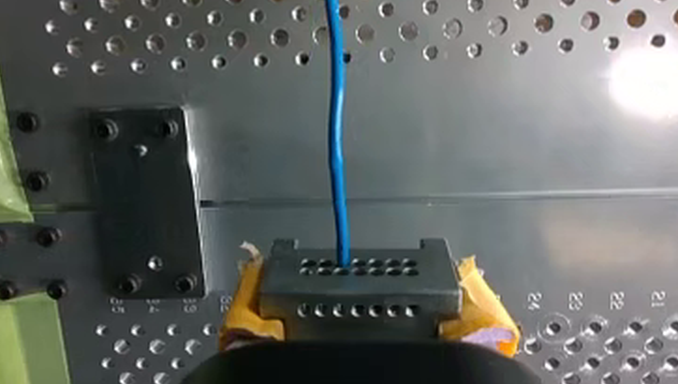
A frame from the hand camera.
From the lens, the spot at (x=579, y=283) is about 28.0 cm away.
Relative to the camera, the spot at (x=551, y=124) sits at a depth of 26.4 cm.
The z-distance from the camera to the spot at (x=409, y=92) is 26.7 cm.
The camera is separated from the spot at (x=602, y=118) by 26.1 cm.
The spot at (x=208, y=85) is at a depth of 27.5 cm.
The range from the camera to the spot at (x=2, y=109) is 28.7 cm.
